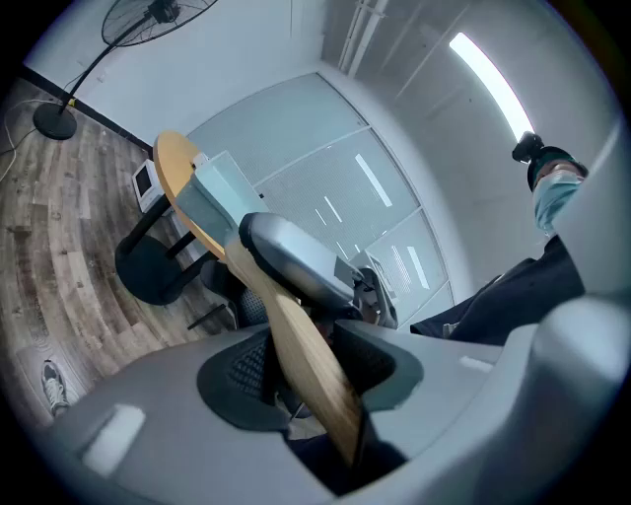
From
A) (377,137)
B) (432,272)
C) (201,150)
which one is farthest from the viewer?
(432,272)

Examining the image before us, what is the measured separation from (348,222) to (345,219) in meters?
0.040

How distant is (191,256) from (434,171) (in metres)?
2.924

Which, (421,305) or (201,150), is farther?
(421,305)

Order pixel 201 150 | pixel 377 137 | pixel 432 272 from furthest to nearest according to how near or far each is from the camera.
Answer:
1. pixel 432 272
2. pixel 377 137
3. pixel 201 150

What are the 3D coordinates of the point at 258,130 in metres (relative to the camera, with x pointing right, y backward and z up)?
(-0.575, -1.204, 1.219)

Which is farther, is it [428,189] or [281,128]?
[428,189]

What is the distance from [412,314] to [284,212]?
6.117ft

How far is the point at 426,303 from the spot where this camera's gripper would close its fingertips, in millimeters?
2102

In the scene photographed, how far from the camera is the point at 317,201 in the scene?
133.3 centimetres

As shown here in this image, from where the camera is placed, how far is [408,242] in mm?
1472

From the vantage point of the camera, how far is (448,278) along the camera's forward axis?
5.222ft

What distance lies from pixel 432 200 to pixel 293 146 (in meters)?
1.700

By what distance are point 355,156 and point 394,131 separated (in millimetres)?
728

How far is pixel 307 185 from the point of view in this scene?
131.2 centimetres

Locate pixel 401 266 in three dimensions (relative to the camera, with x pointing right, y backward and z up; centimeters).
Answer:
(93.4, -148.1, -17.0)

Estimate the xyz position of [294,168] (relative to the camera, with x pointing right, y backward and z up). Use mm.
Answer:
(-202, -1285, 783)

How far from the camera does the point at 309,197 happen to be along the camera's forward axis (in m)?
1.321

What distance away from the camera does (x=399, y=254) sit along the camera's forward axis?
146.8 centimetres

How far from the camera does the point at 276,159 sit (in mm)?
1260

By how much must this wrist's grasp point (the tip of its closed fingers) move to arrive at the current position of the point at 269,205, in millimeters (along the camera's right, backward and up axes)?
(-427, -1176, 468)

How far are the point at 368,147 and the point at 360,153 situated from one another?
13.6 cm

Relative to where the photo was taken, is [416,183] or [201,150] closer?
[201,150]

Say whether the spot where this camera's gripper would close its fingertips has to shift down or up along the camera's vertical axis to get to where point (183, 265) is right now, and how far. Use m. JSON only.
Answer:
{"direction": "down", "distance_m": 0.075}

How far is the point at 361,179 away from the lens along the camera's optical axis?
53.76 inches

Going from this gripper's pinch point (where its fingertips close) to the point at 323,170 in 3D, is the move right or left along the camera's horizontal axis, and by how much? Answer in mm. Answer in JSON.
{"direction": "right", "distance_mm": 69}

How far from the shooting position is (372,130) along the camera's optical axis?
134.5 centimetres
